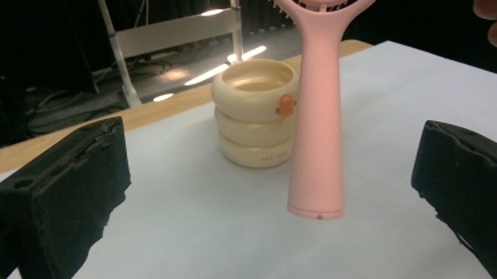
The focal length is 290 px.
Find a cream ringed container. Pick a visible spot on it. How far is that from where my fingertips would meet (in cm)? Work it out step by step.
Where the fingertips would meet: at (268, 138), depth: about 11.4 cm
Cream ringed container: at (257, 111), depth: about 28.3 cm
Forward = object depth - fingertip depth = 28.3 - 11.4 = 16.9 cm
Right of the fingertips: about 0.4 cm
Down from the fingertips: about -1.5 cm
Distance = sqrt(forward^2 + right^2 + down^2) = sqrt(16.9^2 + 0.4^2 + (-1.5)^2) = 17.0 cm
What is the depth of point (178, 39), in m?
1.74
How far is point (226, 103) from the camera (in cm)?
29.5
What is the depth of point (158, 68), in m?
2.07
